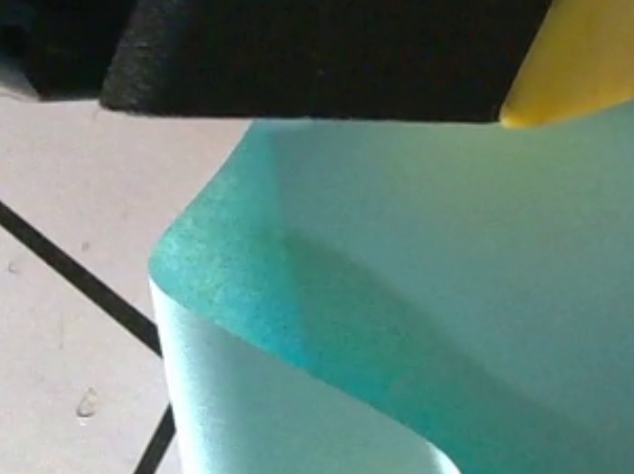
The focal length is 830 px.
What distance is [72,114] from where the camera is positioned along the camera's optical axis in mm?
173

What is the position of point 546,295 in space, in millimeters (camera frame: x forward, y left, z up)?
(109, -31, -8)

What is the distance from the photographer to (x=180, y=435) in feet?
0.445

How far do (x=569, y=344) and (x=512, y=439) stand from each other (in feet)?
0.049

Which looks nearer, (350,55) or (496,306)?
(350,55)

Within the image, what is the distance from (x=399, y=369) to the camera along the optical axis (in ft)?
0.393

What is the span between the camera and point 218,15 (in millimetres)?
70

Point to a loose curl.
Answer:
[230, 283]

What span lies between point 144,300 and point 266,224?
0.098 ft

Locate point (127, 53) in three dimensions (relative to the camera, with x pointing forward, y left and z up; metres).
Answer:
(0.074, 0.016, 0.016)

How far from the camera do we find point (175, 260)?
5.59 inches

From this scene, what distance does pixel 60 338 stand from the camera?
162mm

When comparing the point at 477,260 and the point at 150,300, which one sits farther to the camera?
the point at 150,300

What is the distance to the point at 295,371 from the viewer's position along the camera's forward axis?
0.126 m

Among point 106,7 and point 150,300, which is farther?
point 150,300

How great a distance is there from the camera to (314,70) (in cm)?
7.4

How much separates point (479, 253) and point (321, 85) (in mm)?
50

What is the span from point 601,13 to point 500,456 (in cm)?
6.0
